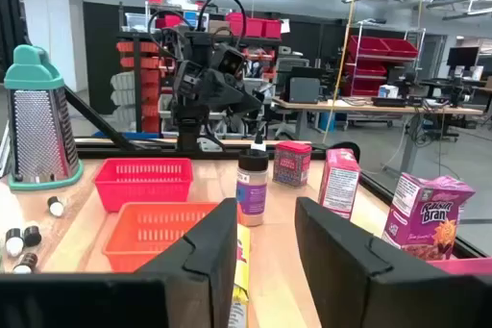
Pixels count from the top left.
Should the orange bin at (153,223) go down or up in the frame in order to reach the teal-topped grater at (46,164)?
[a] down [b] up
b
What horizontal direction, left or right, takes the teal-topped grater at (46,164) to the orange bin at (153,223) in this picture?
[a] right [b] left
a
